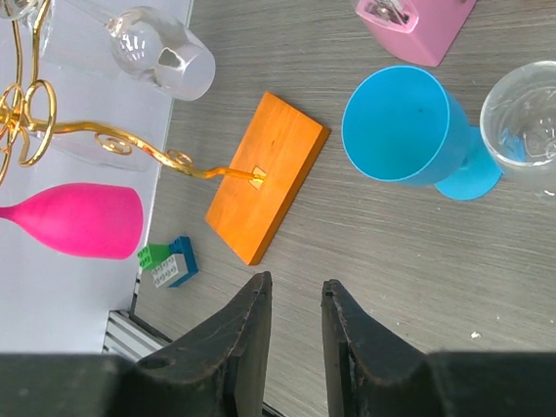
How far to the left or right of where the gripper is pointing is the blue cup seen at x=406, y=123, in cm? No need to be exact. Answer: 9 centimeters to the right.
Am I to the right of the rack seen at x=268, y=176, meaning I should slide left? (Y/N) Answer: Y.
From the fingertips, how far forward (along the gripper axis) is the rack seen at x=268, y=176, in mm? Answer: 340 millimeters.
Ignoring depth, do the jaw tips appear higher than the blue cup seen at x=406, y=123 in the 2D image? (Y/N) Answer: N.
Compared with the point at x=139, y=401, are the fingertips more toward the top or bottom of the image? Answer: Top.
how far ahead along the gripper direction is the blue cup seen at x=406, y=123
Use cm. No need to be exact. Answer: 22 centimeters.
